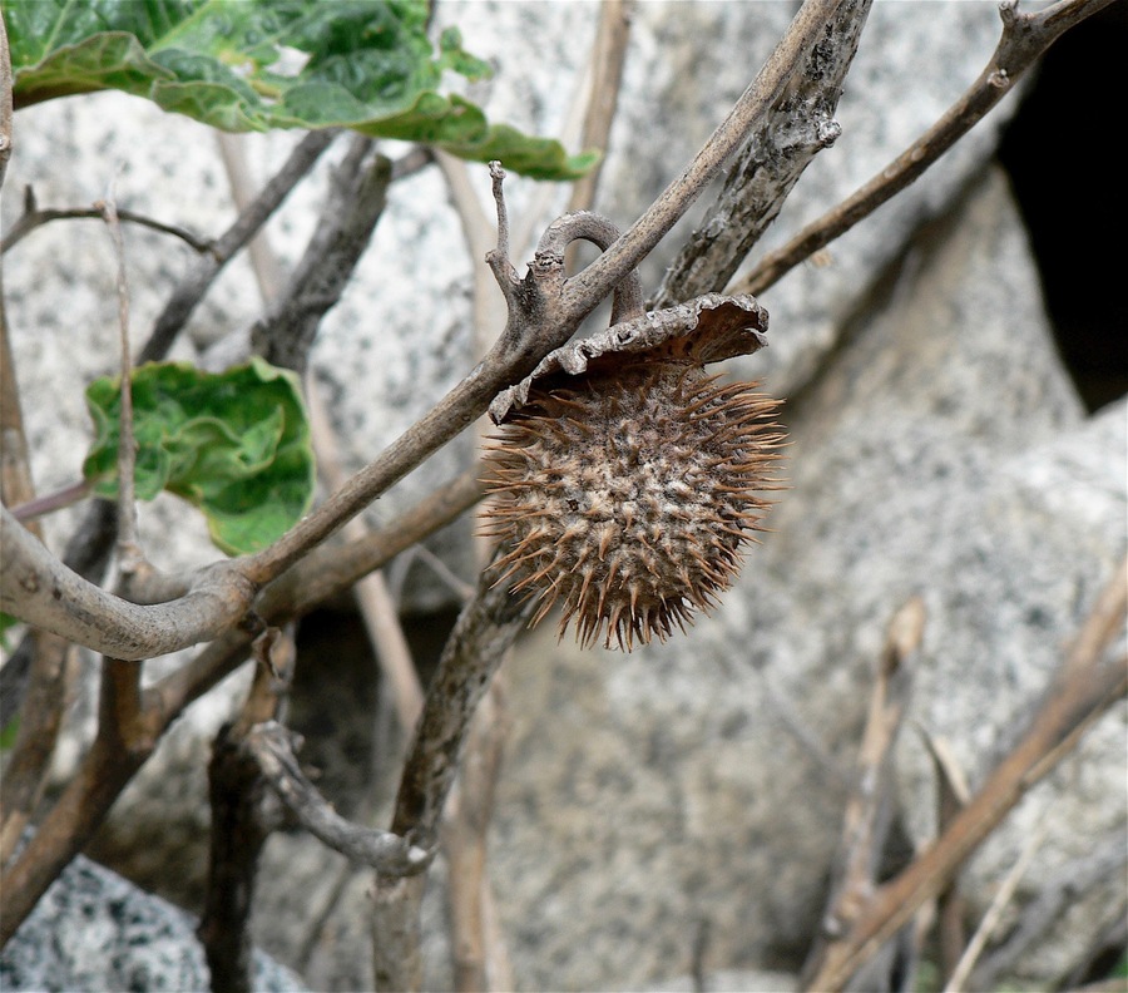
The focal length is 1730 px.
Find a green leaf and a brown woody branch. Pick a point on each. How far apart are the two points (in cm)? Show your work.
Green leaf: pixel (213, 446), depth ~ 23.8 cm
Brown woody branch: pixel (323, 814), depth ~ 22.5 cm
Difference across the image ~ 5.1 cm
Depth difference = 23.8 - 22.5 = 1.3 cm
Distance = sqrt(difference across the image**2 + depth difference**2) = sqrt(5.1**2 + 1.3**2) = 5.3 cm
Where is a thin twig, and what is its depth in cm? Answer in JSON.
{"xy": [127, 435], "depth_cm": 21.3}
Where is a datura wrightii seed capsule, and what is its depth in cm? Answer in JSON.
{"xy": [633, 473], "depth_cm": 19.1}
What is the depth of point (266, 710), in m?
0.23
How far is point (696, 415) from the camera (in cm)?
19.4
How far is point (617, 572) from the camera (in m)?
0.19
